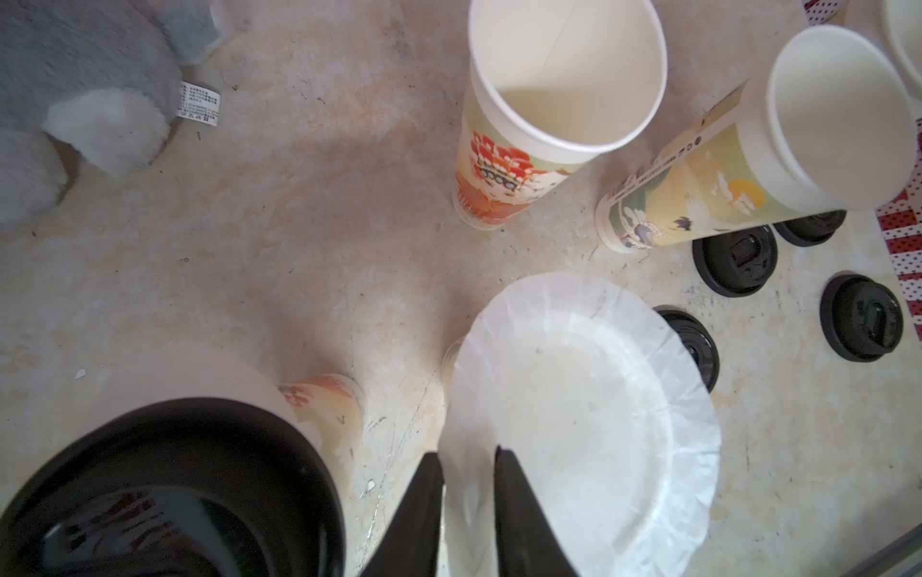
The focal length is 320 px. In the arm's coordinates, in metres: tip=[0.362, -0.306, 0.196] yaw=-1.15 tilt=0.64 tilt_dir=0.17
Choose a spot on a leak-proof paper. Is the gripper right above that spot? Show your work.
Leak-proof paper: at (584, 414)
Going straight down, the gripper lands at: (465, 466)
Offset right in the picture: about 0.046 m
Offset up in the picture: about 0.009 m
Picture right, in the arm's axes = (cos(yaw), sin(yaw)) = (cos(-1.15), sin(-1.15)) = (0.408, -0.913)
Picture up, in the arm's axes = (-sin(yaw), cos(yaw)) = (0.913, 0.408)
Move = offset right * picture right + offset up * picture up = 0.046 * (0.408, -0.913) + 0.009 * (0.913, 0.408) = (0.027, -0.038) m
New position = tip + move = (0.362, -0.306) + (0.027, -0.038) = (0.389, -0.344) m
Distance to move = sqrt(0.027^2 + (-0.038)^2) = 0.047 m
Lined up (within 0.02 m)? 0.047 >= 0.02, so no
